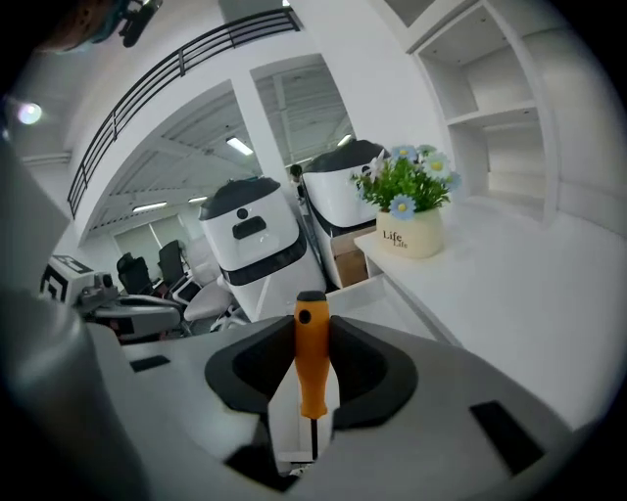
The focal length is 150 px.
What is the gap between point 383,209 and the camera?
240 mm

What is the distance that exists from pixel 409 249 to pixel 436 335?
0.17 metres

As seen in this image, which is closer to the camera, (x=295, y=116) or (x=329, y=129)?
(x=295, y=116)

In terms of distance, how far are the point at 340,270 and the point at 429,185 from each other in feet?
1.39

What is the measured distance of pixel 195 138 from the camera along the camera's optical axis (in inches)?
73.75

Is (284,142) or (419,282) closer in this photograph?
(419,282)

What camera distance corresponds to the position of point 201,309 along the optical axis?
93.4cm

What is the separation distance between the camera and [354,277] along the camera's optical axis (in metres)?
0.55

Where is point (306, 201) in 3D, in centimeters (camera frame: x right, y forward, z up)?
(-5.3, 97.4, 31.8)

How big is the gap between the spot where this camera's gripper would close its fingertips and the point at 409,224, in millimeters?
202

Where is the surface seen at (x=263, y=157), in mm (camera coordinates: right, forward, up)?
(-482, 1235, 862)

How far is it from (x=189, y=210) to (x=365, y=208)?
6.28m

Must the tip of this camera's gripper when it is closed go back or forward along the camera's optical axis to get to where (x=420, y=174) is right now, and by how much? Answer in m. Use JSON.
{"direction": "forward", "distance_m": 0.048}

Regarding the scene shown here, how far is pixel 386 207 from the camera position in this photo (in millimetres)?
229

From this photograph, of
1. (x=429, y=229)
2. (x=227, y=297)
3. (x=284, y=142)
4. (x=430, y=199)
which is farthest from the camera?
(x=284, y=142)

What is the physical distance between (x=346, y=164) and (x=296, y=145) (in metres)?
4.28

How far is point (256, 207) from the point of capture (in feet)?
2.24

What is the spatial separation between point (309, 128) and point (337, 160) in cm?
401.0

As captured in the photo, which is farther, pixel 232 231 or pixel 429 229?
pixel 232 231

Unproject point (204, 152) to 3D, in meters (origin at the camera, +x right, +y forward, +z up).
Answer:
(-2.161, 2.222, 1.893)

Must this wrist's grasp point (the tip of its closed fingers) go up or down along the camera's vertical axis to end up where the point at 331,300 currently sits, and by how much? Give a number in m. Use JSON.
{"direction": "down", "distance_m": 0.096}

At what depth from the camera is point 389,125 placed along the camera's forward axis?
28.36 inches

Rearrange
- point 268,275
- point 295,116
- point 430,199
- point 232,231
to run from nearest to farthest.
point 430,199 < point 232,231 < point 268,275 < point 295,116

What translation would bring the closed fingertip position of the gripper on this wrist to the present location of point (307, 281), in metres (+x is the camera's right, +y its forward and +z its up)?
(-0.035, 0.792, -0.153)

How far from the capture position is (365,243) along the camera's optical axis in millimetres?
336

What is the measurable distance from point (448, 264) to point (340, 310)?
1.016ft

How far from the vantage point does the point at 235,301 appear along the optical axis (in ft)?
3.58
